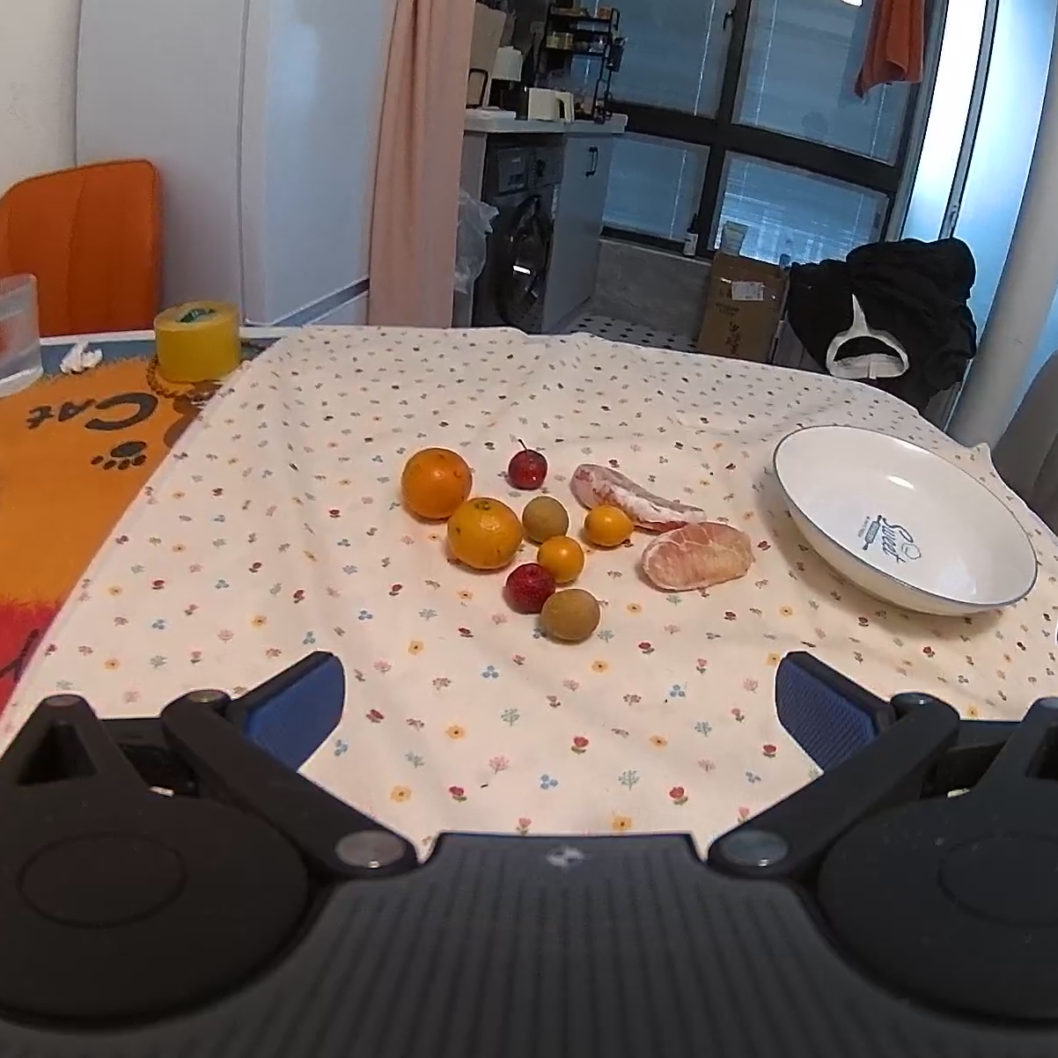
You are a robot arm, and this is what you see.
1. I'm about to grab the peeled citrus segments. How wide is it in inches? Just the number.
1.5
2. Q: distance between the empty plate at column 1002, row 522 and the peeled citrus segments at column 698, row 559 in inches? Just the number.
10.2
